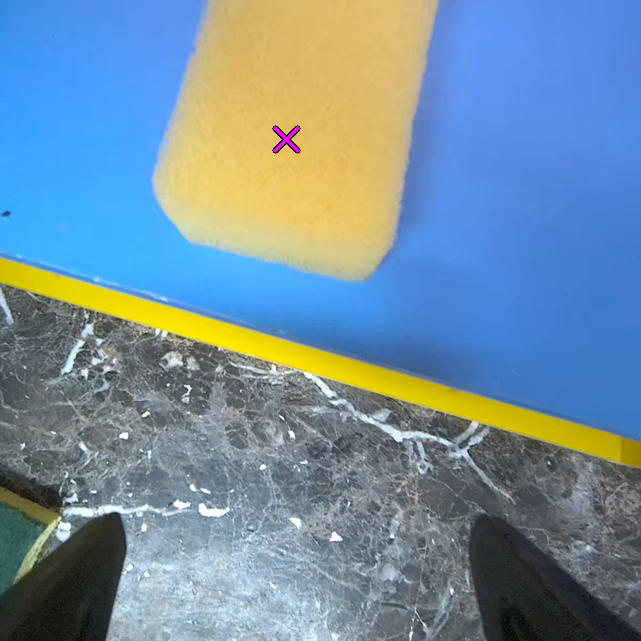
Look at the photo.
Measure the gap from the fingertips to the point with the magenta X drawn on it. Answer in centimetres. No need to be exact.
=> 10 centimeters.
